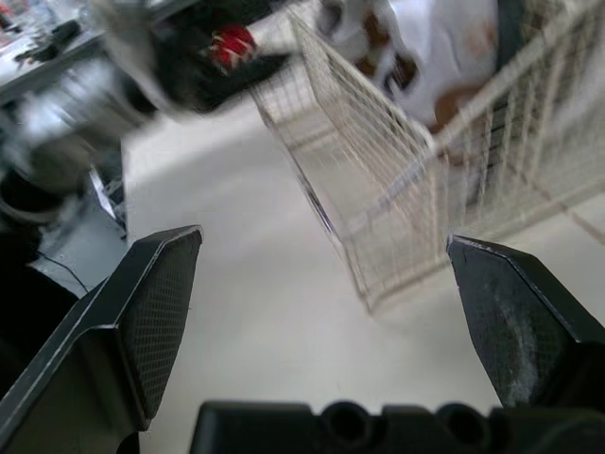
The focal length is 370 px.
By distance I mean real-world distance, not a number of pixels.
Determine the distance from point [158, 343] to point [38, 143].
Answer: 313 millimeters
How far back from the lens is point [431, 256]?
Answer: 287 millimeters
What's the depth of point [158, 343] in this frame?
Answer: 71 millimeters
